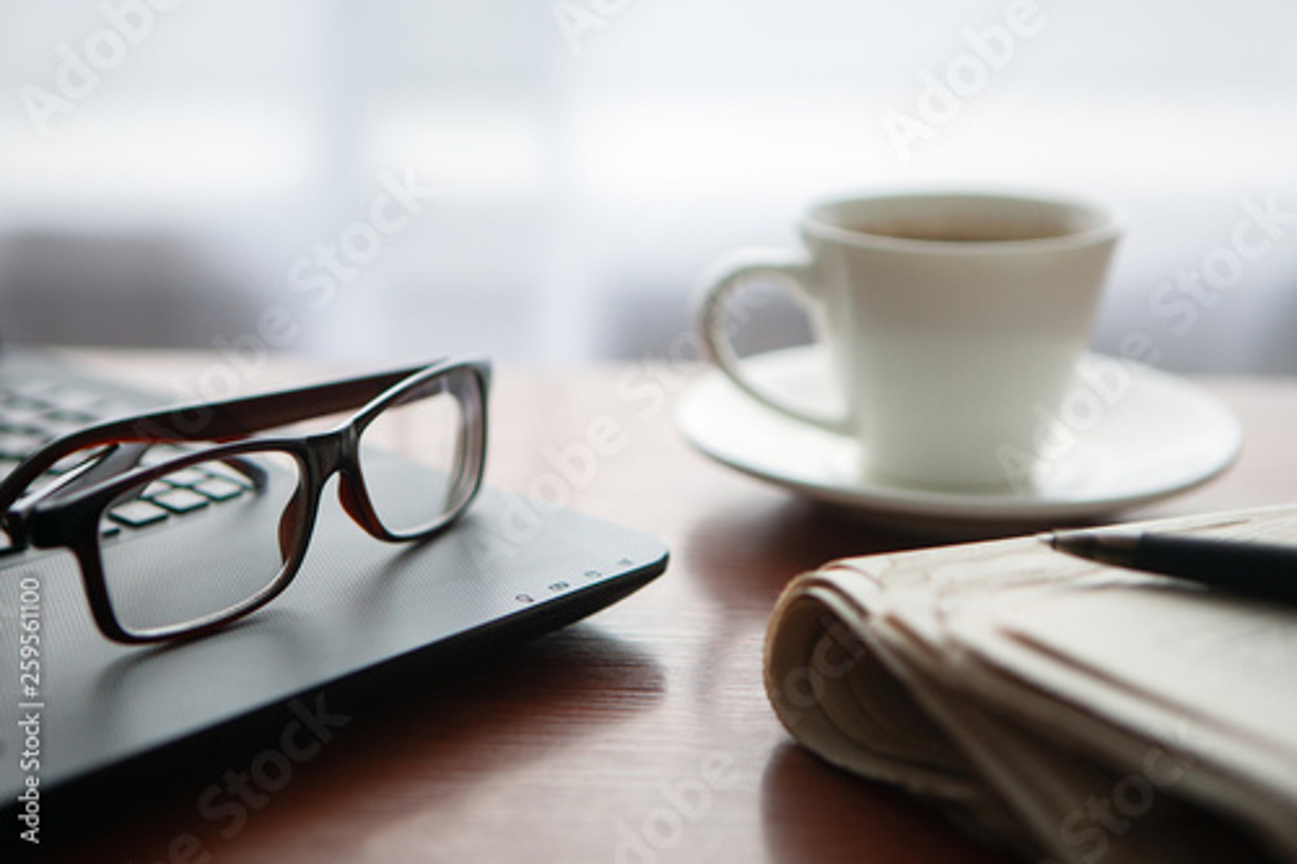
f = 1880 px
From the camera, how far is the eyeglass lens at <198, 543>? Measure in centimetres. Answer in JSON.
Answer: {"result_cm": 39.9}
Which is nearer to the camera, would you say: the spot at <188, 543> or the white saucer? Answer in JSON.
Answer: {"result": "spot at <188, 543>"}
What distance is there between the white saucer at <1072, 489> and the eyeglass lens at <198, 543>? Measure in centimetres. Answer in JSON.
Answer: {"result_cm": 21.4}
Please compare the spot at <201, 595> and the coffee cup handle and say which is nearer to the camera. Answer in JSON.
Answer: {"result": "spot at <201, 595>"}
